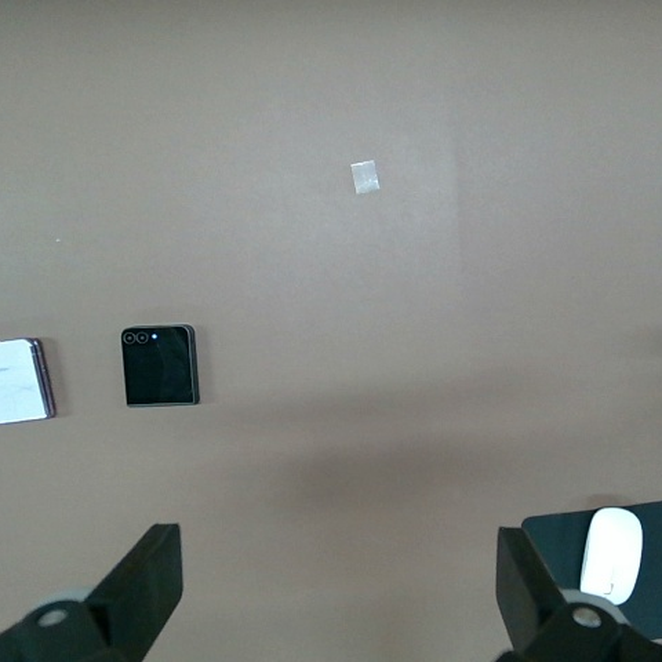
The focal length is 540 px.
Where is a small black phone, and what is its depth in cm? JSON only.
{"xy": [159, 364], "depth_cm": 55.8}
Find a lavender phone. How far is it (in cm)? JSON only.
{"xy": [6, 382], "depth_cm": 55.2}
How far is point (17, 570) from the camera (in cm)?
59.1
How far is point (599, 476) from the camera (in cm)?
57.9
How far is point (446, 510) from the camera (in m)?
0.583
